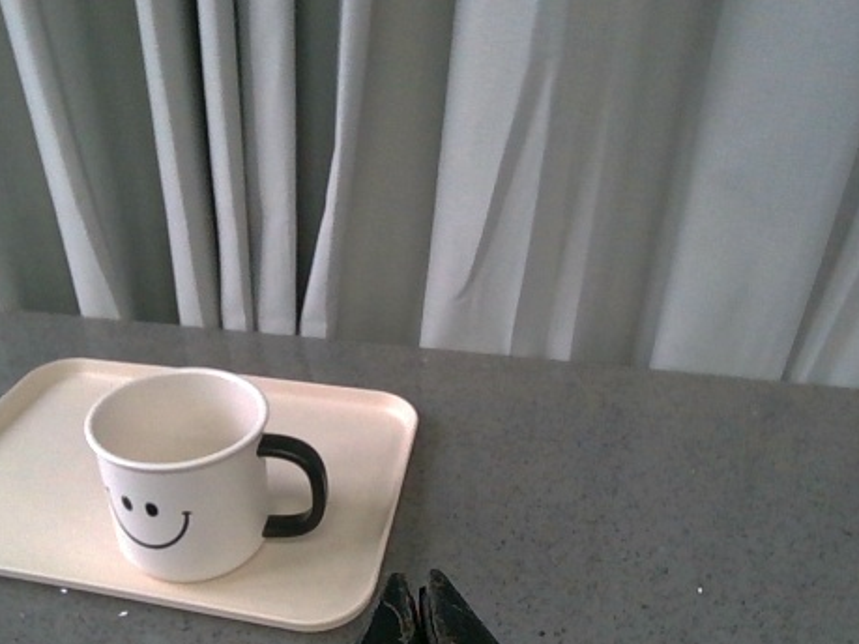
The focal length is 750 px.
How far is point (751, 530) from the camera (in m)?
0.451
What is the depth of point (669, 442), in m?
0.528
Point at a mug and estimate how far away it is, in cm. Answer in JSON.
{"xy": [178, 440], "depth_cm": 44.6}
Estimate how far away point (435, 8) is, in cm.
50.8
